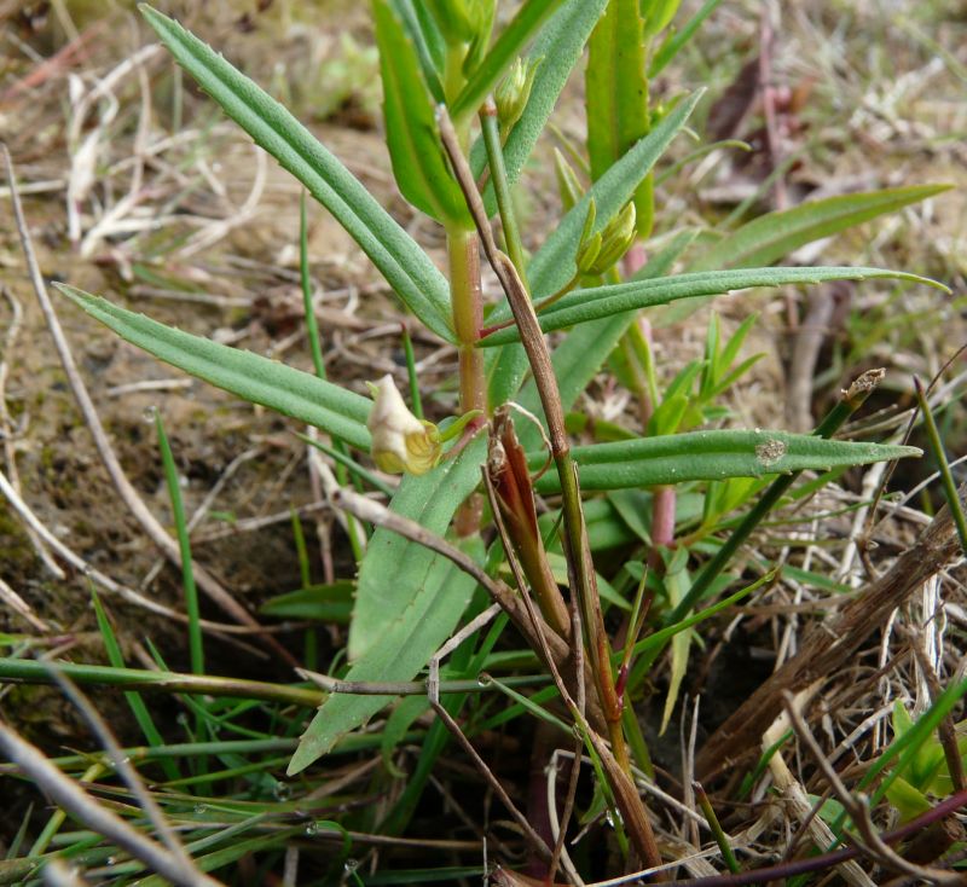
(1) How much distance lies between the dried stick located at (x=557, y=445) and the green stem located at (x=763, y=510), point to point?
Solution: 2.6 cm.
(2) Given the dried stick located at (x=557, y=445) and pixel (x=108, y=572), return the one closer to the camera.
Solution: The dried stick located at (x=557, y=445).
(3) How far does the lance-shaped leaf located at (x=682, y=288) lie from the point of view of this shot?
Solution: 13.9 cm.
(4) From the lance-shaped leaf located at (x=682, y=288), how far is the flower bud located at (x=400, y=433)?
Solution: 3.4 cm.
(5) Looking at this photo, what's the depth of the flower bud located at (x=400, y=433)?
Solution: 12.7 cm.
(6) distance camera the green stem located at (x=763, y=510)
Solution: 14.4 cm.
